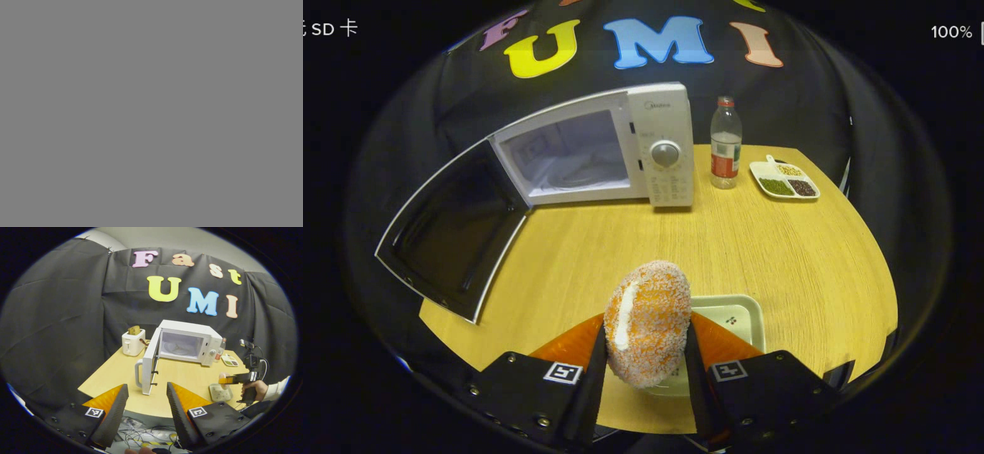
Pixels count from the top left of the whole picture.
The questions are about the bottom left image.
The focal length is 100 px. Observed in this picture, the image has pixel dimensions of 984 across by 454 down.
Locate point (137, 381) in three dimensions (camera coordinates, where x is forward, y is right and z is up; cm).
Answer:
(41.4, -6.0, -20.8)

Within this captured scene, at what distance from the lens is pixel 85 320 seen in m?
0.786

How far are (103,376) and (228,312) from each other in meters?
1.441

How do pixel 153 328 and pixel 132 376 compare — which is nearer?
pixel 132 376

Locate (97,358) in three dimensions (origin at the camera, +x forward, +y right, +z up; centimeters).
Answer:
(99.9, -60.7, -23.5)

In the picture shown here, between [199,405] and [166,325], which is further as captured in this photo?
[166,325]

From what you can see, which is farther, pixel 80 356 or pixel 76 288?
pixel 80 356

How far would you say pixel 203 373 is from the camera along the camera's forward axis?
0.610m

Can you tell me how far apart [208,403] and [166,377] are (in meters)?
0.538

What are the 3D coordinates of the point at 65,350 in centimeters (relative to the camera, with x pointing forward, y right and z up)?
(60.0, -69.9, -9.2)

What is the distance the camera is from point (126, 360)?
0.723 meters

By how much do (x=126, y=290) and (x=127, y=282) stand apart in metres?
0.100

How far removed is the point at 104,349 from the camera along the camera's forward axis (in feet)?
3.663

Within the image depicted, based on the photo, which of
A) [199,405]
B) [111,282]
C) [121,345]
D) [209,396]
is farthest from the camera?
[121,345]

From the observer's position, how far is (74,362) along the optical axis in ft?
2.256

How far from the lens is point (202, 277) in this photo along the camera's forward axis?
0.814 metres

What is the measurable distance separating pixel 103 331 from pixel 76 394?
864 mm

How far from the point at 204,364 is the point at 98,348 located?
105.4 centimetres

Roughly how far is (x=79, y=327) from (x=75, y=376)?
52.8 centimetres

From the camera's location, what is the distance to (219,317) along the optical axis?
97.4 cm

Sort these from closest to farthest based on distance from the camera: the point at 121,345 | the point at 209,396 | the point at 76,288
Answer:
1. the point at 209,396
2. the point at 76,288
3. the point at 121,345

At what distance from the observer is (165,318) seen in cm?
105.9

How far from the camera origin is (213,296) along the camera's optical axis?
89.7 centimetres
